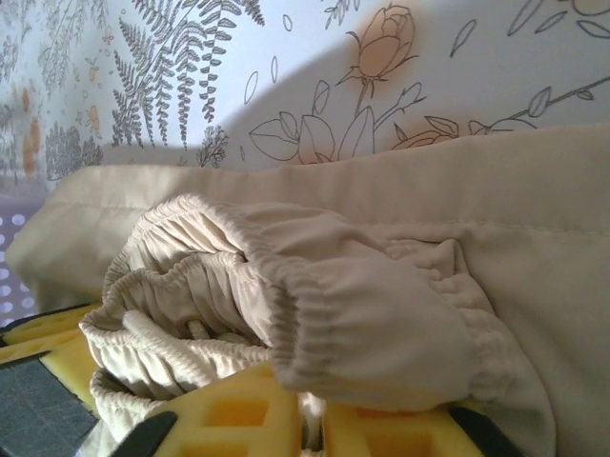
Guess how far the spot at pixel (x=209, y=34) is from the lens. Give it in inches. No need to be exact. I'd say 6 in.
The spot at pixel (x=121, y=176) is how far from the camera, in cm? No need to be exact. Looks like 20 cm.
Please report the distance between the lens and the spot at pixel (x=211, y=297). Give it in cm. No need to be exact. Somewhere near 12 cm.
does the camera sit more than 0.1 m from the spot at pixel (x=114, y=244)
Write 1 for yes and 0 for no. 1
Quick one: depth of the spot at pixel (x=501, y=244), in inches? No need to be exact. It's roughly 3 in from the lens.
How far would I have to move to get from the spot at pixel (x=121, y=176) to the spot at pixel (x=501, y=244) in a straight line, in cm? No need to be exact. Around 18 cm, point to point.
